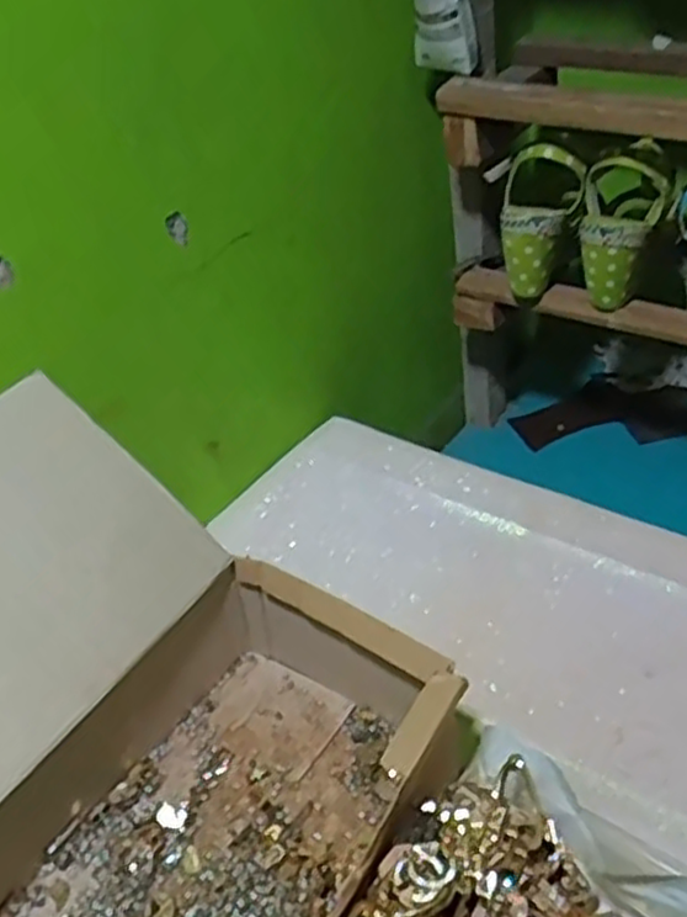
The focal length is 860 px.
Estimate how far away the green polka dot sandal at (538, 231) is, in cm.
85.1
